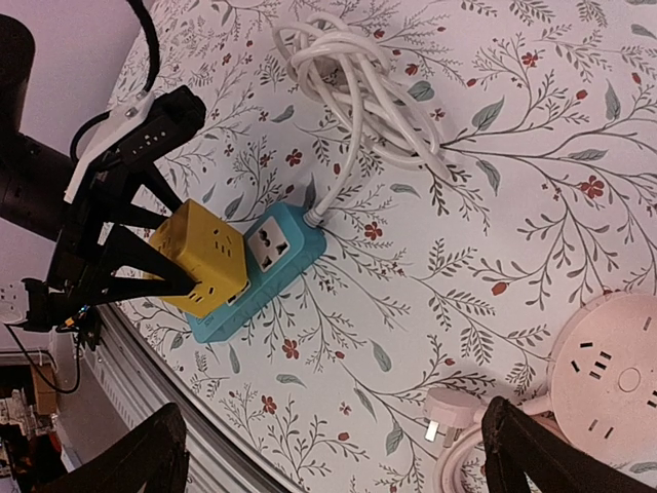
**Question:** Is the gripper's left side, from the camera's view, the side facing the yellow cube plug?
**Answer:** Yes.

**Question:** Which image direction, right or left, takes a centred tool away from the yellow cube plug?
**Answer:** Right.

